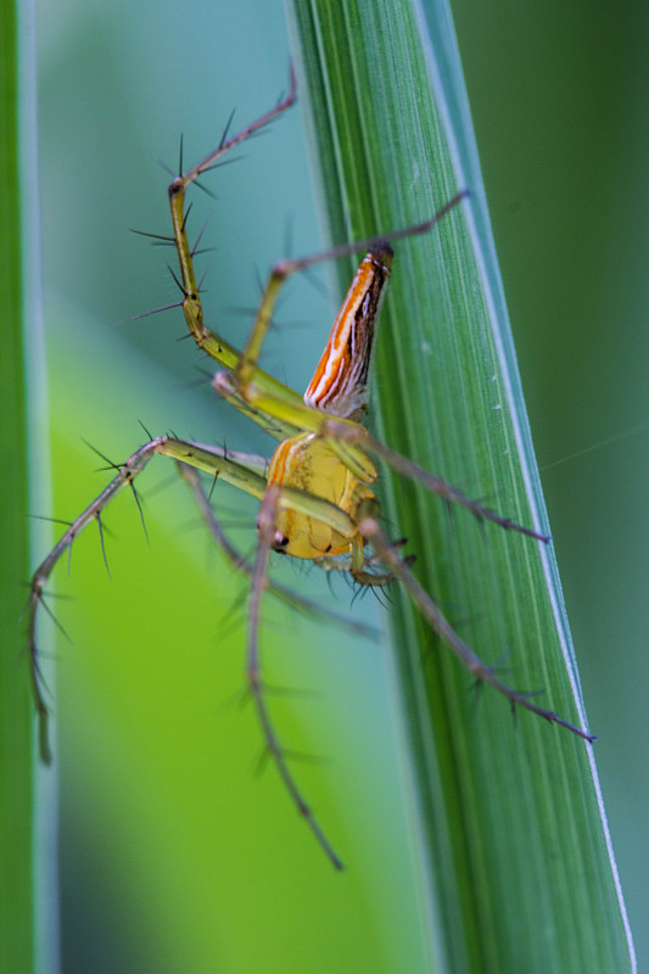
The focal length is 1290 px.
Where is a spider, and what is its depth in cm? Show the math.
Pixel: (296, 469)
Endpoints: (290, 85), (339, 865)
Size in the image = √((339 - 290)² + (865 - 85)²) = 782 px
Real size ≈ 2.4 cm
Depth = focal length · real size / size in the image = 1290 · 2.4 / 782 = 4.0 cm
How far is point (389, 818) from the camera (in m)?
0.043
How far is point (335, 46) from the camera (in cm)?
3.5
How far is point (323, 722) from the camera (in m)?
0.042
